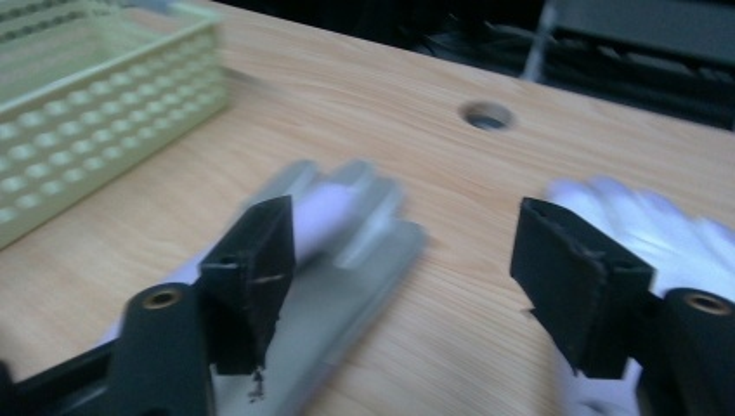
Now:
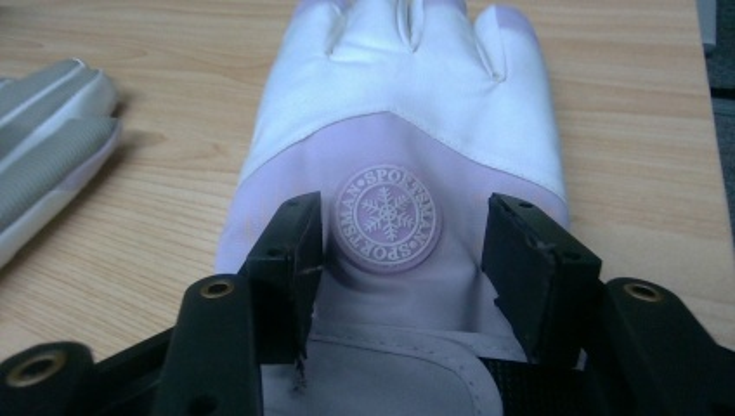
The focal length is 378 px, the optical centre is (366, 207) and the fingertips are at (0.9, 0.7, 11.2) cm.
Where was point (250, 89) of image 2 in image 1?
[498, 218]
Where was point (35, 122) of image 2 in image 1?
[366, 213]
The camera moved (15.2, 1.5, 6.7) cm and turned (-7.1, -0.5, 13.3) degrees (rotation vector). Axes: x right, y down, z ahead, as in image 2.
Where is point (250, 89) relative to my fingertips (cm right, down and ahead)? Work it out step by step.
In image 1: (498, 218)
Lens distortion: small
Corrected for the turn = (498, 218) rotated by (7.1, 0.5, -13.3) degrees = (496, 140)
Parallax in x = 496 - 250 = 246 px
Pixels from centre = 496 - 366 = 130 px
Depth = (focal length × move right - pixels from centre × move ahead) / parallax = (378 × 15.2 - 130 × 6.7) / 246 = (5745.6 - 871) / 246 = 4874.6 / 246 = 19.8 cm
Right of the camera = (x - centre x) × depth / focal length = (250 - 366) × 19.8 / 378 = -6.1 cm
Down from the camera = (y - centre y) × depth / focal length = (89 - 207) × 19.8 / 378 = -6.2 cm
From the fingertips = (right, down, depth) - fingertips = (-6.1, -6.2, 19.8) - (0.9, 0.7, 11.2) = (-7.0, -6.9, 8.6) cm
Between the fingers? no
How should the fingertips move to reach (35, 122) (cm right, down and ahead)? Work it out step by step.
In image 1: (366, 213)
Lens distortion: small
Corrected for the turn = (366, 213) rotated by (7.1, 0.5, -13.3) degrees = (365, 166)
Parallax in x = 365 - 35 = 330 px
Pixels from centre = 365 - 366 = -1 px
Depth = (focal length × move right - pixels from centre × move ahead) / parallax = (378 × 15.2 - (-1) × 6.7) / 330 = (5745.6 - (-6.7)) / 330 = 5752.3 / 330 = 17.4 cm
Right of the camera ≈ -15.4 cm
Down from the camera ≈ -4.0 cm
From the fingertips = (right, down, depth) - fingertips = (-15.4, -4.0, 17.4) - (0.9, 0.7, 11.2) = (-16.3, -4.7, 6.2) cm
Between the fingers? no
